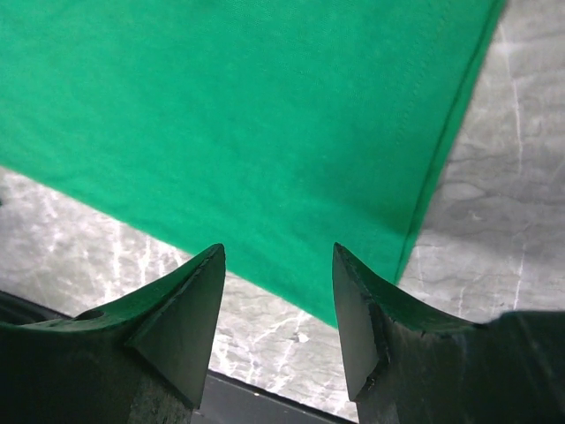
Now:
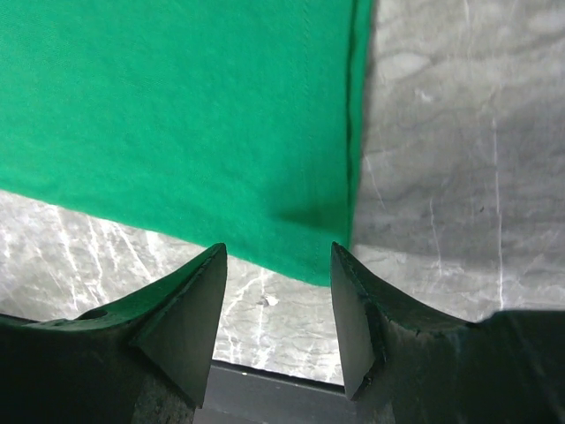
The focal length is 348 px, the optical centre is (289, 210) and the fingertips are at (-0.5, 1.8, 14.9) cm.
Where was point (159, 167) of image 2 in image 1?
[234, 215]
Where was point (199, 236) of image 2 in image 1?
[255, 276]
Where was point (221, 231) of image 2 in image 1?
[275, 276]
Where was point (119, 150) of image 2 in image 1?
[201, 194]
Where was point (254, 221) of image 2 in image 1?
[307, 274]
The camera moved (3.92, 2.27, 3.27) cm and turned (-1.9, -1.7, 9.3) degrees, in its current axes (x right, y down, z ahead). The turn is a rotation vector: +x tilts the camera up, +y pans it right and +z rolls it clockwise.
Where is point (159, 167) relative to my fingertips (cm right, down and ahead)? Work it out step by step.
In image 1: (234, 215)
Lens distortion: small
With the camera's turn undone = (234, 215) rotated by (1.9, 1.7, -9.3) degrees = (245, 211)
Shift in x = 245 - 159 = 86 px
Pixels from centre = 245 - 289 = -44 px
Depth = (focal length × move right - pixels from centre × move ahead) / shift = (348 × 3.92 - (-44) × 3.27) / 86 = (1364.16 - (-143.88)) / 86 = 1508.04 / 86 = 17.5 cm
Right of the camera = (x - centre x) × depth / focal length = (159 - 289) × 17.5 / 348 = -6.5 cm
Down from the camera = (y - centre y) × depth / focal length = (167 - 210) × 17.5 / 348 = -2.2 cm
From the fingertips = (right, down, depth) - fingertips = (-6.5, -2.2, 17.5) - (-0.5, 1.8, 14.9) = (-6.0, -4.0, 2.6) cm
Would closing now pinch that exact spot? no
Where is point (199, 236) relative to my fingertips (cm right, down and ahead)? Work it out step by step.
In image 1: (255, 276)
Lens distortion: small
With the camera's turn undone = (255, 276) rotated by (1.9, 1.7, -9.3) degrees = (276, 268)
Shift in x = 276 - 199 = 77 px
Pixels from centre = 276 - 289 = -13 px
Depth = (focal length × move right - pixels from centre × move ahead) / shift = (348 × 3.92 - (-13) × 3.27) / 77 = (1364.16 - (-42.51)) / 77 = 1406.67 / 77 = 18.3 cm
Right of the camera = (x - centre x) × depth / focal length = (199 - 289) × 18.3 / 348 = -4.7 cm
Down from the camera = (y - centre y) × depth / focal length = (236 - 210) × 18.3 / 348 = 1.4 cm
From the fingertips = (right, down, depth) - fingertips = (-4.7, 1.4, 18.3) - (-0.5, 1.8, 14.9) = (-4.2, -0.4, 3.4) cm
Would closing now pinch that exact spot? no
